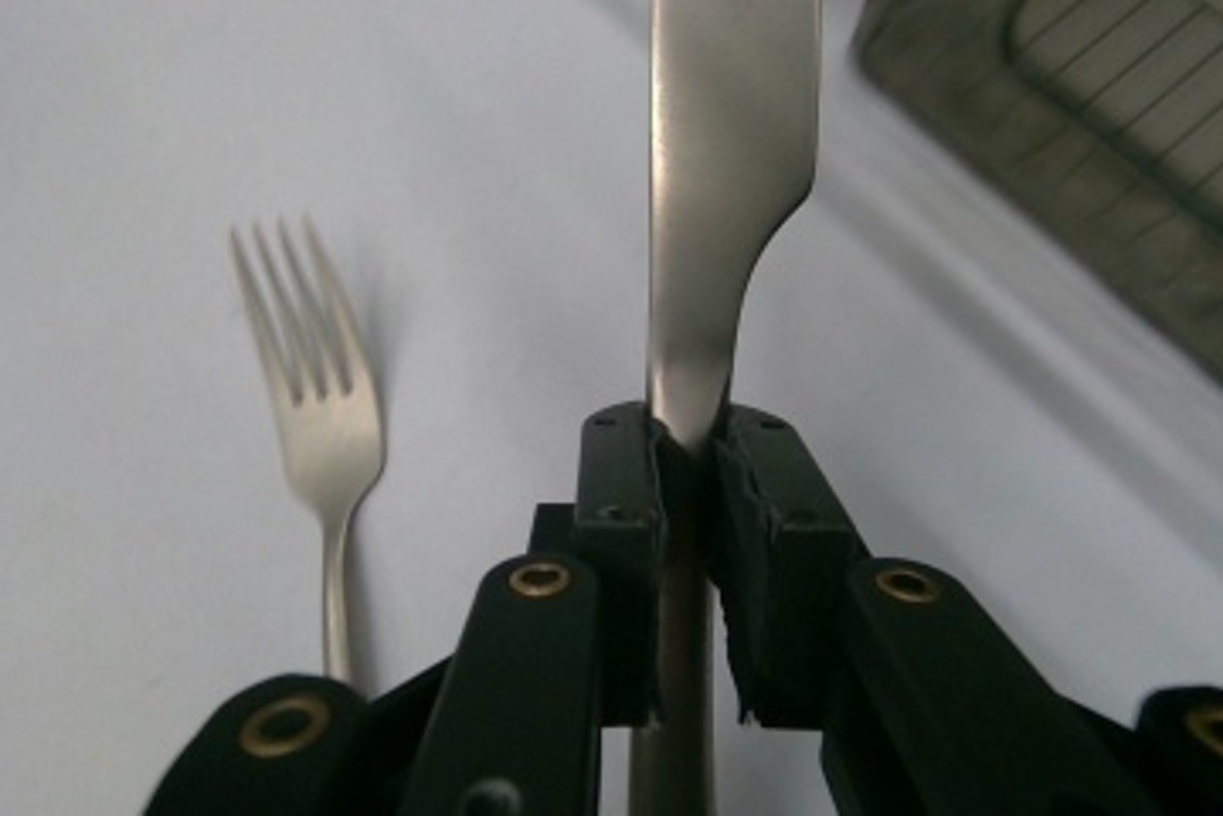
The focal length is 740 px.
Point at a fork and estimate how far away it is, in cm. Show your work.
Pixel: (304, 331)
Opposite edges: (284, 456), (380, 434)
Apparent span = sqrt((380 - 284)^2 + (456 - 434)^2) = 98 px
Real span ≈ 2.3 cm
Distance = focal length * real span / apparent span = 740 * 2.3 / 98 = 17.4 cm
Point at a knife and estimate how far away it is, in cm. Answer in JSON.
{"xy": [735, 45], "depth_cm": 8.0}
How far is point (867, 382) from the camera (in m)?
0.16
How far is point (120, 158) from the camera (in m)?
0.20
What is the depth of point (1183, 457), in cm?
15.1
